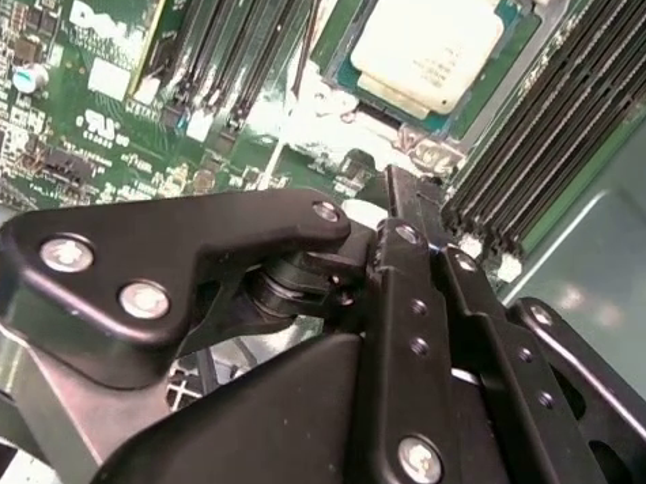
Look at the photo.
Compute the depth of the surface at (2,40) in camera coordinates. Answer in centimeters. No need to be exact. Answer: About 20 centimeters
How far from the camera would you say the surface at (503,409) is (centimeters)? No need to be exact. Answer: About 8 centimeters
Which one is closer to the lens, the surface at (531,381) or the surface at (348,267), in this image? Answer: The surface at (531,381)
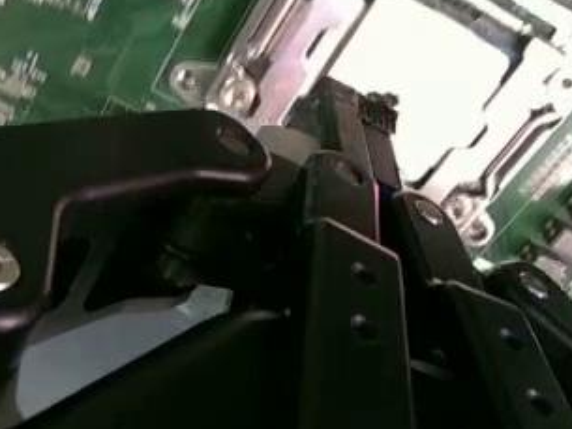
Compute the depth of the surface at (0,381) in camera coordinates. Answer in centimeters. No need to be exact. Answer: About 7 centimeters
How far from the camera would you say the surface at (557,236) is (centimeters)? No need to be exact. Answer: About 21 centimeters
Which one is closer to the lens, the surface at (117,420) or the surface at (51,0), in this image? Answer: The surface at (117,420)
